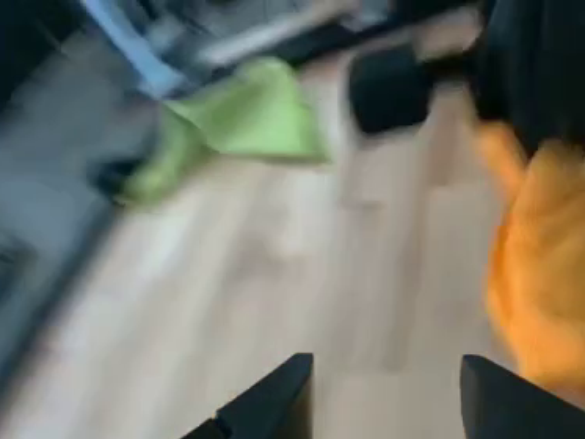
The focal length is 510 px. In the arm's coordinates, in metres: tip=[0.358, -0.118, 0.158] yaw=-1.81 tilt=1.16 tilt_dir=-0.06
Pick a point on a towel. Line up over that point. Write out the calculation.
Towel: pixel (565, 290)
Going straight down, the gripper lands: below the picture
Error right in the picture ≈ 0.057 m
Error up in the picture ≈ 0.096 m
Picture right, in the arm's axes = (cos(yaw), sin(yaw)) = (cos(-1.81), sin(-1.81)) = (-0.237, -0.972)
Picture up, in the arm's axes = (-sin(yaw), cos(yaw)) = (0.972, -0.237)
Move = error right × picture right + error up × picture up = 0.057 × (-0.237, -0.972) + 0.096 × (0.972, -0.237) = (0.080, -0.078) m
Goal = tip + move = (0.358, -0.118) + (0.080, -0.078) = (0.438, -0.196) m
Distance to move = √(0.080² + (-0.078)²) = 0.112 m
Already lined up (within 0.02 m)? 0.112 ≥ 0.02, so no
